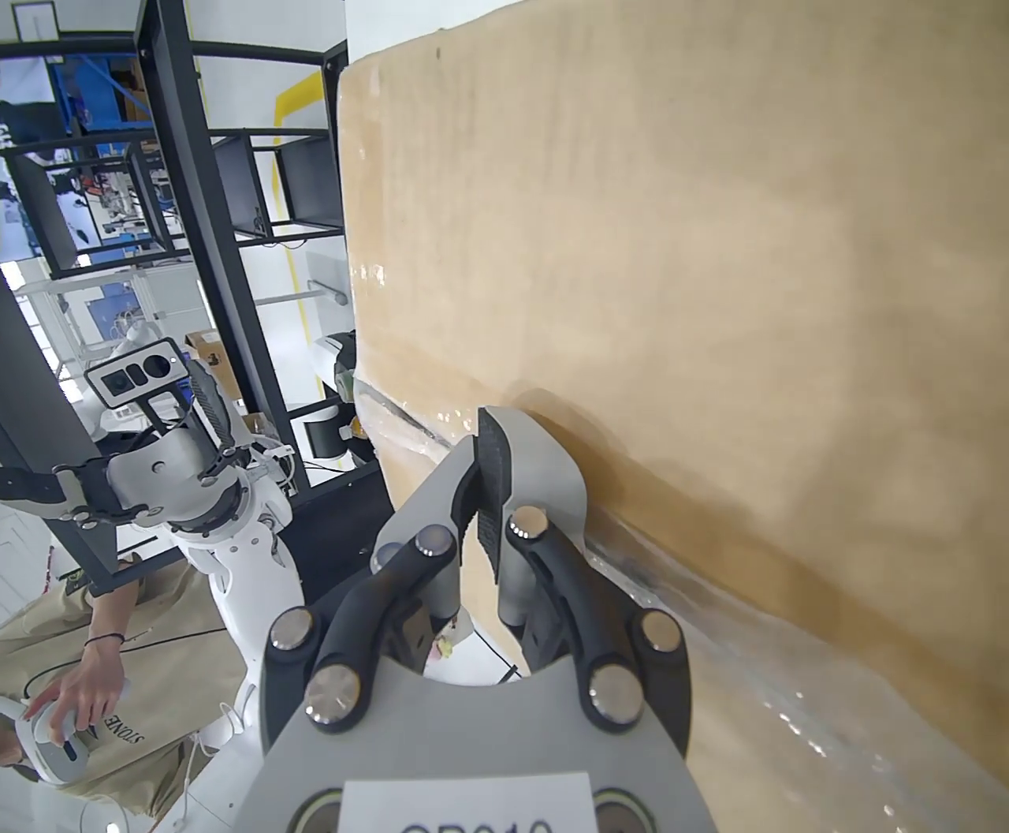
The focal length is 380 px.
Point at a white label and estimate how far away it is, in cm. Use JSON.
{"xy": [538, 802], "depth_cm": 4.6}
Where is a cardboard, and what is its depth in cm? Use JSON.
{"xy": [720, 238], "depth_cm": 6.6}
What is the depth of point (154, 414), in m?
0.300
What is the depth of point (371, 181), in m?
0.139
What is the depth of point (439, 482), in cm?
10.3
